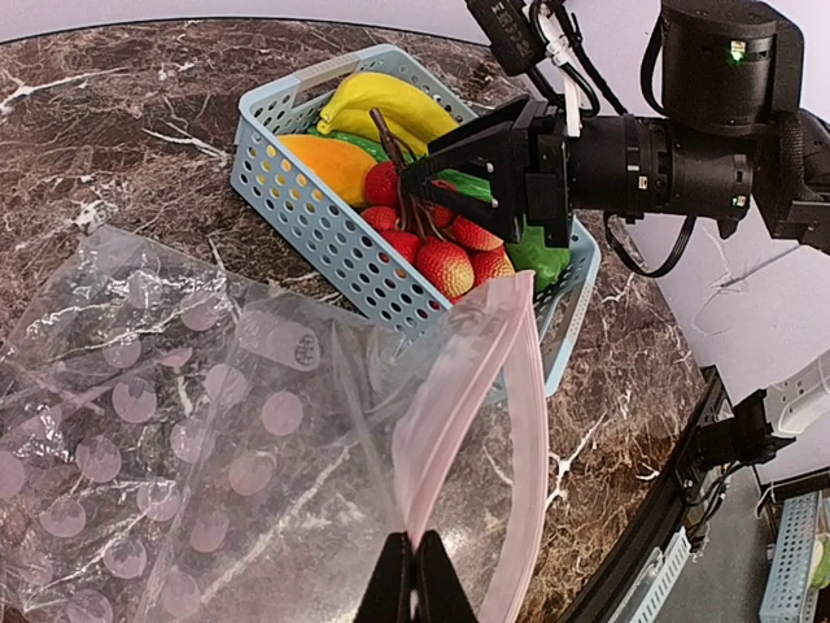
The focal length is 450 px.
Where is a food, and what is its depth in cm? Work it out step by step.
Pixel: (442, 262)
Edges: (431, 282), (463, 250)
Span in the image = sqrt((463 - 431)^2 + (282 - 250)^2) = 45 px
Actual span ≈ 3.1 cm
Depth = focal length * actual span / span in the image = 450 * 3.1 / 45 = 31.0 cm
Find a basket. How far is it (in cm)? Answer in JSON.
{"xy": [327, 232], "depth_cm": 29.4}
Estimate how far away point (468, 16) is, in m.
0.65
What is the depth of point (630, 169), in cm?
20.3
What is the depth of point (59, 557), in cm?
17.2
